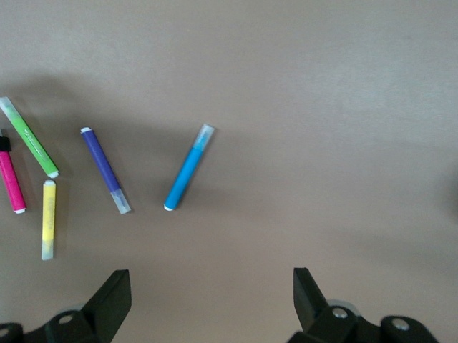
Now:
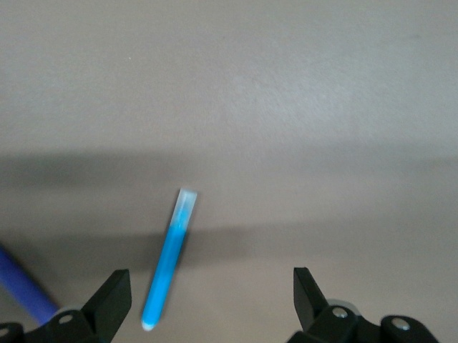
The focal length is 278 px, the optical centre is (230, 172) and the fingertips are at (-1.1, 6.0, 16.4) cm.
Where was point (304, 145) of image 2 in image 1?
[298, 110]
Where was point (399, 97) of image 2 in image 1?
[383, 85]
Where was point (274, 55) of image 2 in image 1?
[286, 39]
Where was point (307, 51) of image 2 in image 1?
[312, 39]
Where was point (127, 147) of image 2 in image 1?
[174, 88]
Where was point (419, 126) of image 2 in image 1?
[396, 112]
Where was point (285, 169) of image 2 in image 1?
[281, 125]
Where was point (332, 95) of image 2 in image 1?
[326, 75]
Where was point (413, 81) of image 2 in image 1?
[398, 74]
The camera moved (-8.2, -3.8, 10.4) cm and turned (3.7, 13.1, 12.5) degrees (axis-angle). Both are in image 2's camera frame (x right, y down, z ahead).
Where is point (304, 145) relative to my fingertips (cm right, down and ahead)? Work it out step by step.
Match in image 1: (298, 110)
Lens distortion: small
With the camera's turn undone = (298, 110) rotated by (-3.7, -13.1, -12.5) degrees = (221, 124)
Disparity in x = 221 − 304 = -83 px
Pixels from centre = 221 − 230 = -9 px
Depth = (focal length × move right − pixels from centre × move ahead) / disparity = (278 × (-8.2) − (-9) × 10.4) / (-83) = (-2279.6 − (-93.6)) / (-83) = -2186 / (-83) = 26.3 cm
Right of the camera = (x − centre x) × depth / focal length = (304 − 230) × 26.3 / 278 = 7.0 cm
Down from the camera = (y − centre y) × depth / focal length = (145 − 172) × 26.3 / 278 = -2.6 cm
From the fingertips = (right, down, depth) − fingertips = (7.0, -2.6, 26.3) − (-1.1, 6.0, 16.4) = (8.1, -8.6, 9.9) cm
Between the fingers? no
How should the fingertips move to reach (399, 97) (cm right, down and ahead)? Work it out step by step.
Match in image 1: (383, 85)
Lens distortion: small
With the camera's turn undone = (383, 85) rotated by (-3.7, -13.1, -12.5) degrees = (289, 89)
Disparity in x = 289 − 399 = -110 px
Pixels from centre = 289 − 230 = 59 px
Depth = (focal length × move right − pixels from centre × move ahead) / disparity = (278 × (-8.2) − 59 × 10.4) / (-110) = (-2279.6 − 613.6) / (-110) = -2893.2 / (-110) = 26.3 cm
Right of the camera ≈ 16.2 cm
Down from the camera ≈ -7.2 cm
From the fingertips = (right, down, depth) − fingertips = (16.2, -7.2, 26.3) − (-1.1, 6.0, 16.4) = (17.3, -13.2, 9.9) cm
Between the fingers? no
